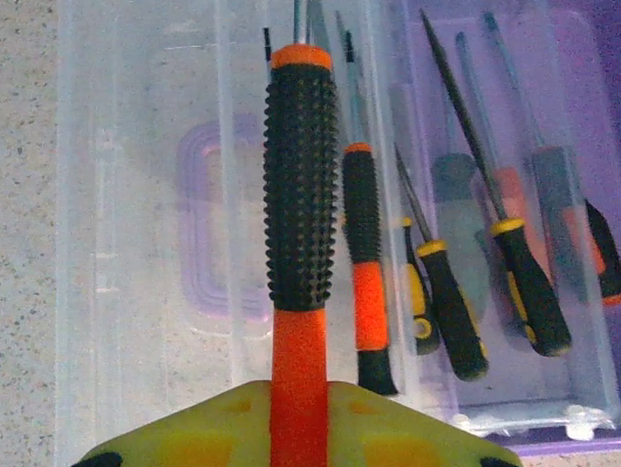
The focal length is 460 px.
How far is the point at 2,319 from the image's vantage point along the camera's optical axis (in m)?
0.28

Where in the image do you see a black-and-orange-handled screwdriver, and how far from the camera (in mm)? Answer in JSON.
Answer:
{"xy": [299, 194], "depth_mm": 79}

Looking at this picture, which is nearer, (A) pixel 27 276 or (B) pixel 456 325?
(B) pixel 456 325

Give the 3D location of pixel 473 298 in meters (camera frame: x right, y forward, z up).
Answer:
(0.091, 0.257, -0.036)

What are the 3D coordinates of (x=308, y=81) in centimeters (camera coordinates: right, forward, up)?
(0.0, 8.1, 2.7)

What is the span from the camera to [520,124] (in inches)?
11.75

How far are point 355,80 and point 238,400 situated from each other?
145 millimetres

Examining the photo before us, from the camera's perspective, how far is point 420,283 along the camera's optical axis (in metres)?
0.20

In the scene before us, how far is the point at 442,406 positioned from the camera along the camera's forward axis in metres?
0.19

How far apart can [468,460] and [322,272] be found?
0.04 m

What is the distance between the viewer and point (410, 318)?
6.45 inches

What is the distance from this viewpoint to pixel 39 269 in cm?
28.8

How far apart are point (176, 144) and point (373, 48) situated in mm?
169

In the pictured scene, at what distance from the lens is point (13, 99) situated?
30.7 centimetres

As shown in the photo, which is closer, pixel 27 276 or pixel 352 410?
pixel 352 410

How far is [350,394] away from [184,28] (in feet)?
1.00

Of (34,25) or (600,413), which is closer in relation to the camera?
(600,413)

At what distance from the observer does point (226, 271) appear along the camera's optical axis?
287 millimetres

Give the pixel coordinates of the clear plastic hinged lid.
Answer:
(130, 217)
